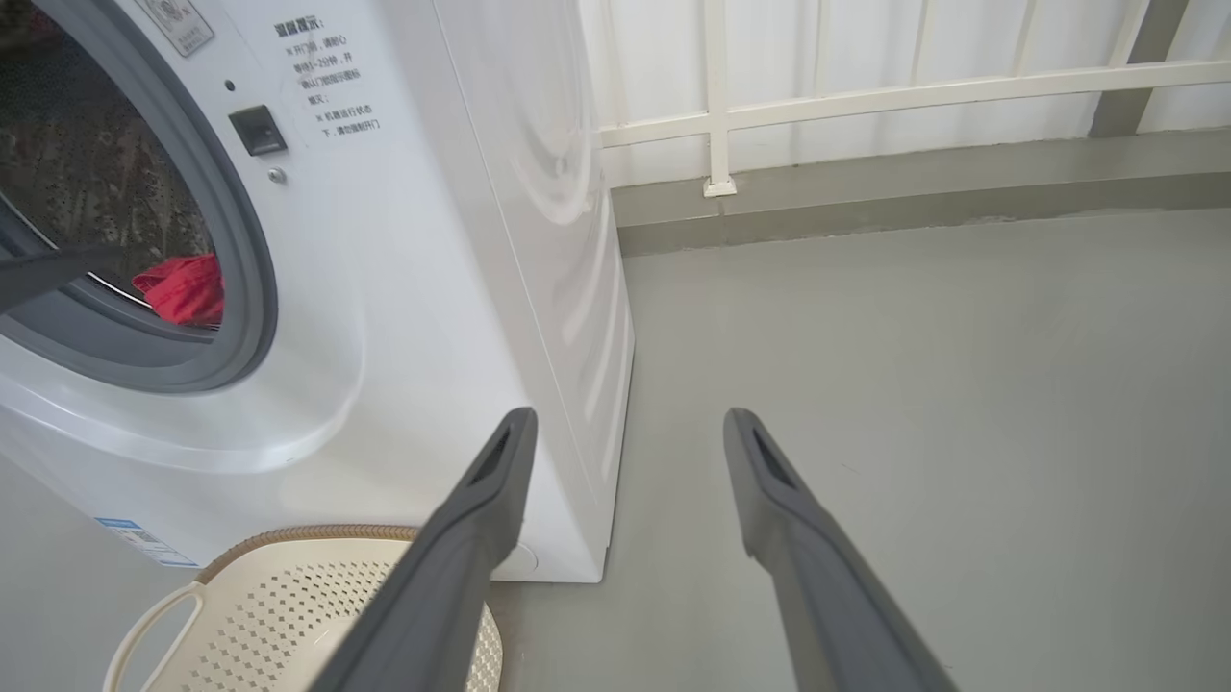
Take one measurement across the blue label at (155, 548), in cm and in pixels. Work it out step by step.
Physical size ≈ 10.6 cm
Endpoints: (106, 517), (184, 567)
Apparent size = √((184 − 106)² + (567 − 517)²) = 93 px
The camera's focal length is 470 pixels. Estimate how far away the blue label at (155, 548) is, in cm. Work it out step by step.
Depth = focal length × physical size / apparent size = 470 × 10.6 / 93 = 53.6 cm
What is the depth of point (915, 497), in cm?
50.6
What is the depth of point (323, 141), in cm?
20.8
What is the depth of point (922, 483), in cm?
51.6
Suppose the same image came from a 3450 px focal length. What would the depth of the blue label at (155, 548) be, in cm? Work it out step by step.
Depth = focal length × physical size / apparent size = 3450 × 10.6 / 93 = 393.2 cm
